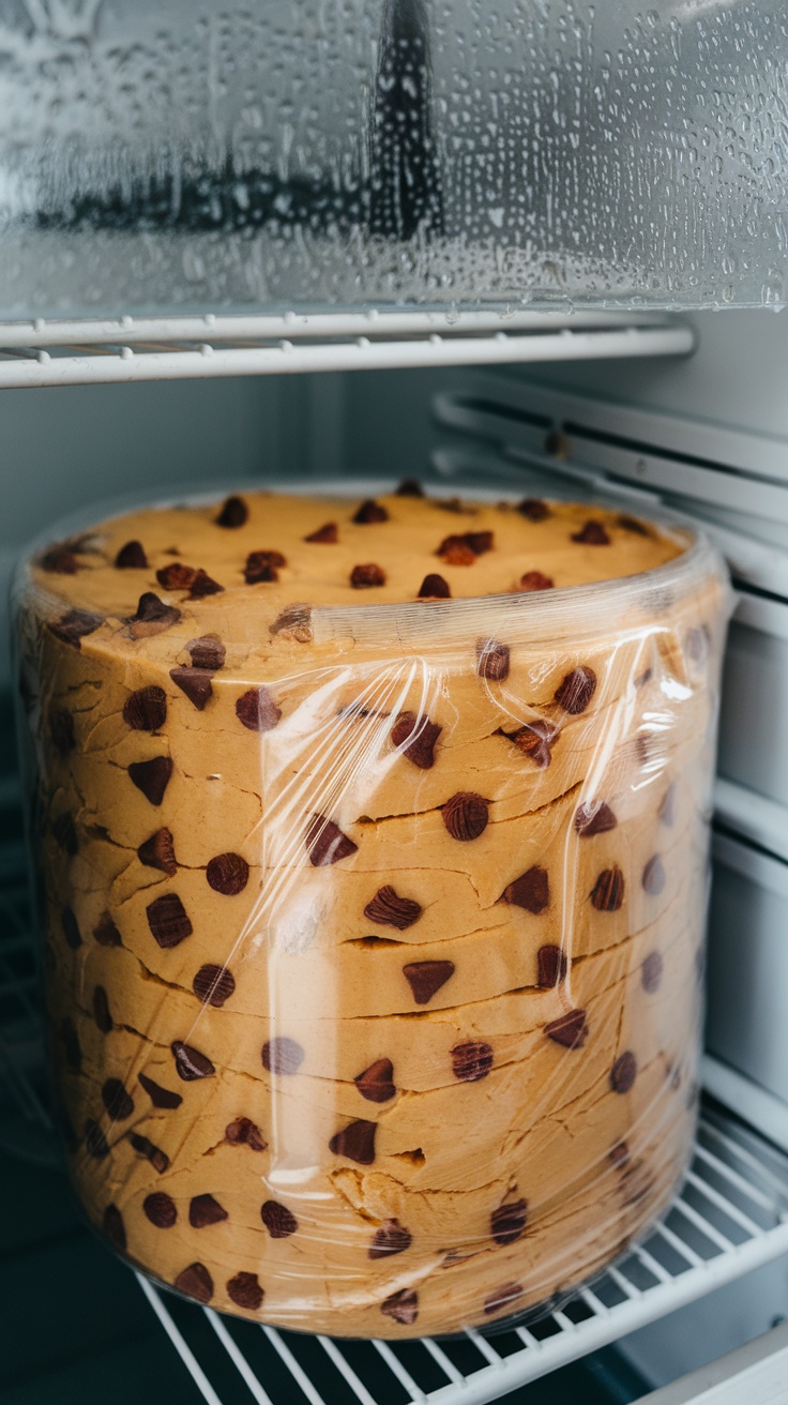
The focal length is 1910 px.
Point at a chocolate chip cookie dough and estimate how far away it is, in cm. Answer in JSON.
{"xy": [369, 891], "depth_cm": 50.6}
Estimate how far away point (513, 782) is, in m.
0.510
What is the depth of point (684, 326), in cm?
62.9
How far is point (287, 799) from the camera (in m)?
0.504
